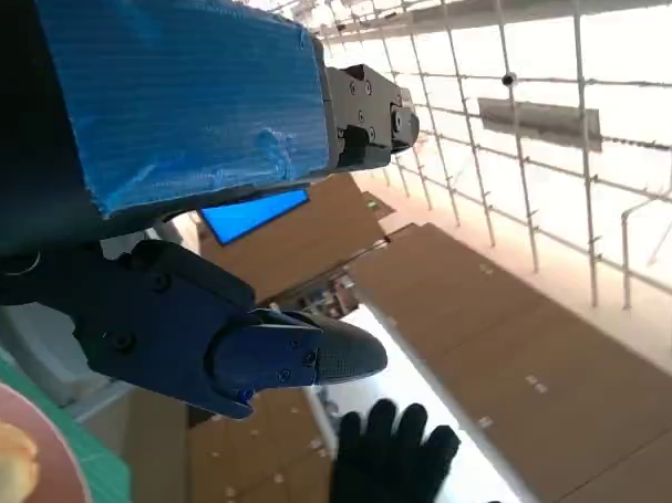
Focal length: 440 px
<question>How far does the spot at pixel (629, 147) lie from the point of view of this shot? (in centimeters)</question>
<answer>233.0 centimeters</answer>
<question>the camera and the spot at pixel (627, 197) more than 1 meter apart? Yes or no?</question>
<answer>yes</answer>
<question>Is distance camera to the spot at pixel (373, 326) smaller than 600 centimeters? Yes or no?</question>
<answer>yes</answer>
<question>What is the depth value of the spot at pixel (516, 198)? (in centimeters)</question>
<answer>330.1 centimeters</answer>
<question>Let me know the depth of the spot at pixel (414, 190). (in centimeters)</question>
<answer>470.7 centimeters</answer>
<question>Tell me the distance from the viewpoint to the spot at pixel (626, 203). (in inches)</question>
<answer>97.5 inches</answer>
